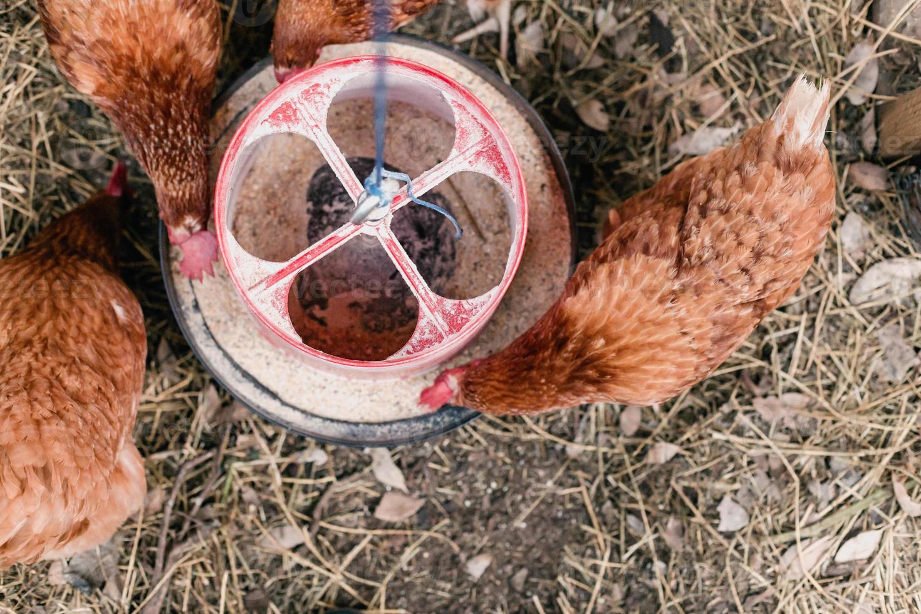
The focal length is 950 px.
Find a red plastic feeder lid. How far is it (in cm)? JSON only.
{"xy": [311, 123], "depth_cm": 71.7}
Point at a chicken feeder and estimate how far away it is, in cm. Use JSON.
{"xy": [385, 268], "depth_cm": 80.6}
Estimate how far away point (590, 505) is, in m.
0.91
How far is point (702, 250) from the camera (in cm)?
72.1
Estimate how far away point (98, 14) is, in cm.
73.3
